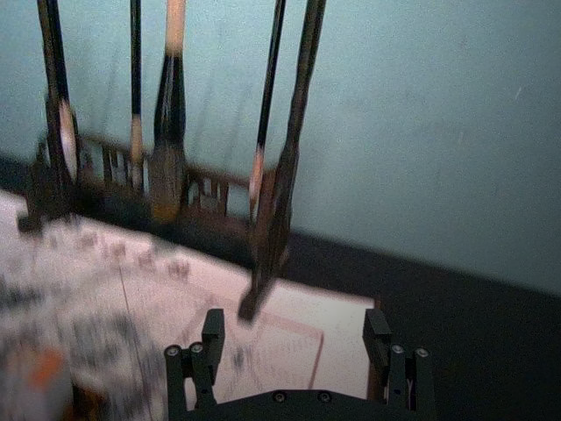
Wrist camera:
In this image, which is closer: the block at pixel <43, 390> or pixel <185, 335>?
The block at pixel <43, 390>.

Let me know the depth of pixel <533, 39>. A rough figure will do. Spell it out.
Three hundred eighteen millimetres.

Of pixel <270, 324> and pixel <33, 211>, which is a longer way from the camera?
Pixel <33, 211>.

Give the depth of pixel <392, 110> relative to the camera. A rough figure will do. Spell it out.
Three hundred sixty-nine millimetres.

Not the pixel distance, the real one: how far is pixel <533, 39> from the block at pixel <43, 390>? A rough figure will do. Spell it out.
Four hundred forty-two millimetres.

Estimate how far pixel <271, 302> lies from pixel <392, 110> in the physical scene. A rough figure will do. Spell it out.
Two hundred thirty-seven millimetres.

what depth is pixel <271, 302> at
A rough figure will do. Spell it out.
Three hundred fifteen millimetres.

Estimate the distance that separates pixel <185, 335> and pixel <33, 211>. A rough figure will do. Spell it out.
Two hundred twenty millimetres.

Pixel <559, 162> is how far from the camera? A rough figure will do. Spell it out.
Three hundred forty-eight millimetres.

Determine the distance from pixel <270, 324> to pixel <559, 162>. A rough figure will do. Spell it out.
Three hundred thirty-two millimetres.

